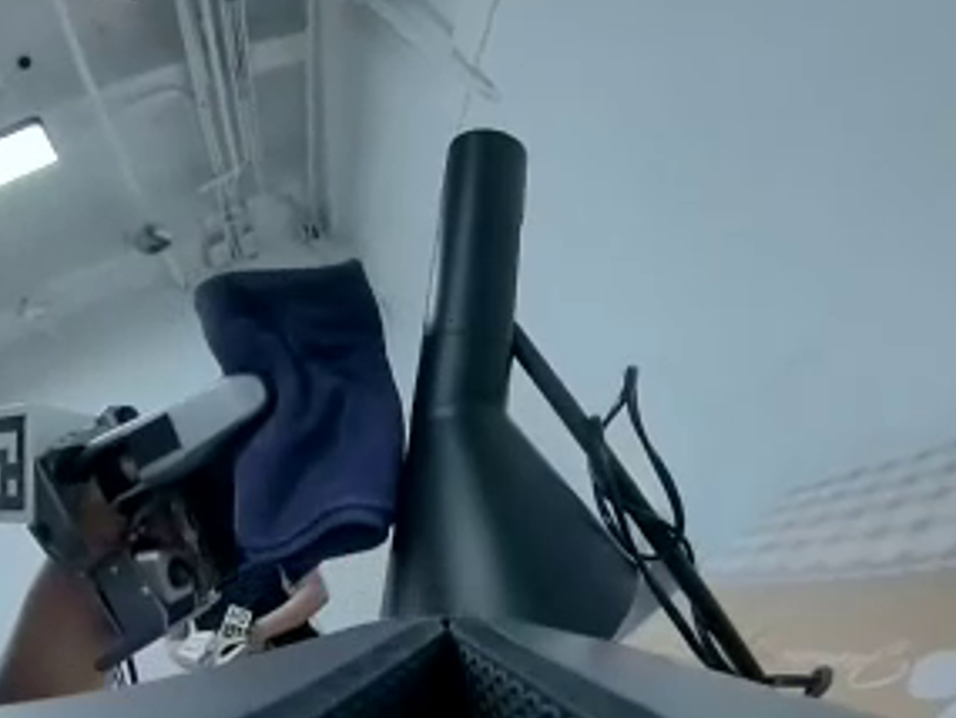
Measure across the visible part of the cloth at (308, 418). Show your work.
Actual size ≈ 14.5 cm
Edges: (283, 268), (332, 556)
Apparent size = √((332 - 283)² + (556 - 268)²) = 292 px
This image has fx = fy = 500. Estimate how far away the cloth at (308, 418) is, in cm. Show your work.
Depth = focal length · actual size / apparent size = 500 · 14.5 / 292 = 24.8 cm
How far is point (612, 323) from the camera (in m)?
1.361
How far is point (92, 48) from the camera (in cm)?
167.8
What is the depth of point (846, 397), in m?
0.815
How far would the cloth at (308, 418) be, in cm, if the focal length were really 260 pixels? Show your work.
Depth = focal length · actual size / apparent size = 260 · 14.5 / 292 = 12.9 cm
